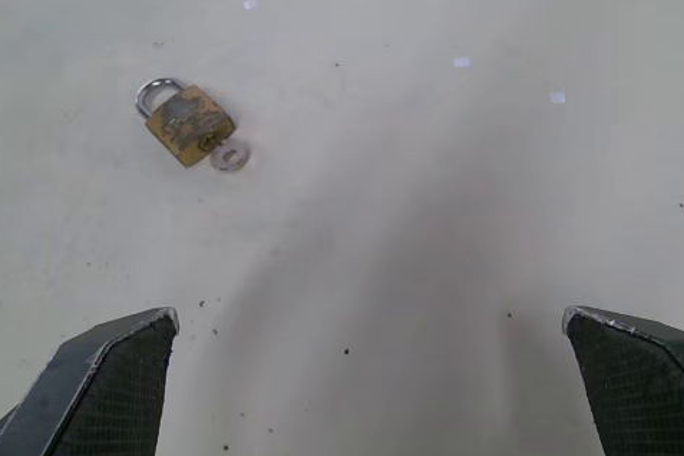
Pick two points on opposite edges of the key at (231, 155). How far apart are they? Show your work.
Real size ≈ 1.2 cm
Endpoints: (216, 169), (247, 143)
Size in the image = √((247 - 216)² + (169 - 143)²) = 40 px
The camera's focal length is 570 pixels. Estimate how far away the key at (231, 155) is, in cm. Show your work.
Distance = focal length · real size / size in the image = 570 · 1.2 / 40 = 17.1 cm
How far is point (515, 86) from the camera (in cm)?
16.8
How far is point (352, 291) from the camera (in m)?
0.144
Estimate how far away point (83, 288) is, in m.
0.157
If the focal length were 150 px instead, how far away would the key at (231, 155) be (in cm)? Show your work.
Distance = focal length · real size / size in the image = 150 · 1.2 / 40 = 4.5 cm
